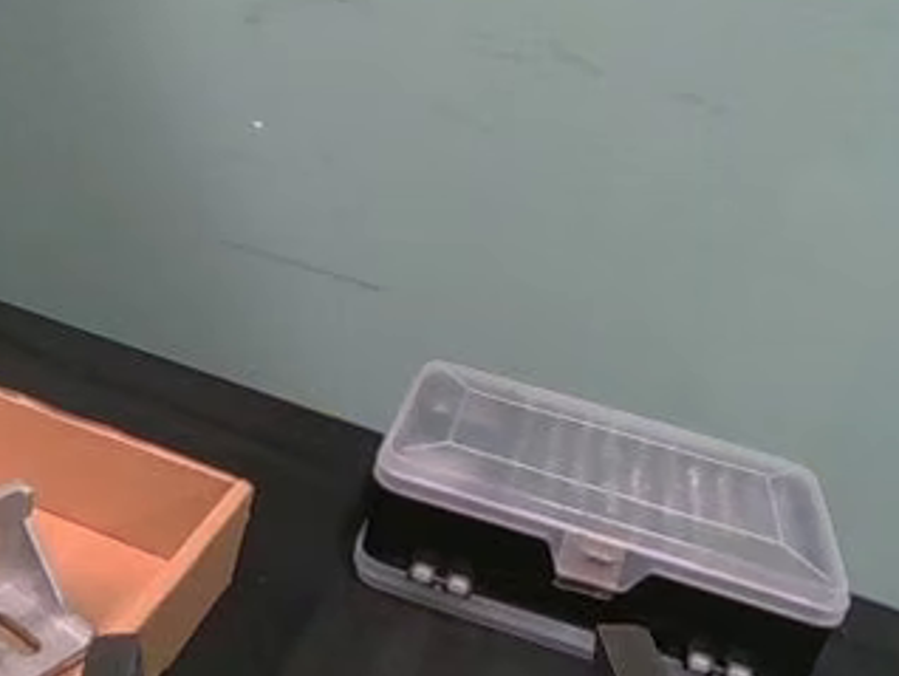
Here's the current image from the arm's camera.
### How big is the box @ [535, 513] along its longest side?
6.1 inches

